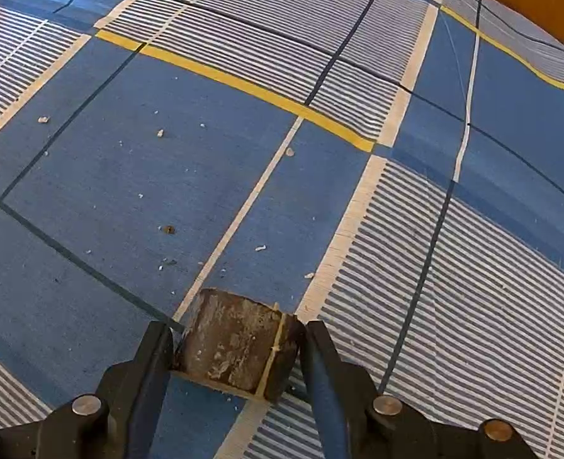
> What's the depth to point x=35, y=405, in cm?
10.6 centimetres
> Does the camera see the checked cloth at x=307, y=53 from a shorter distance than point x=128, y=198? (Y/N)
N
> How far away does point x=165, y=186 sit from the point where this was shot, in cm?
15.0 centimetres
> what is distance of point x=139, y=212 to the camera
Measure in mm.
144 millimetres
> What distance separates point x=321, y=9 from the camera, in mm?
212 millimetres
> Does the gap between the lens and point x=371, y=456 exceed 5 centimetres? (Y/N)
Y
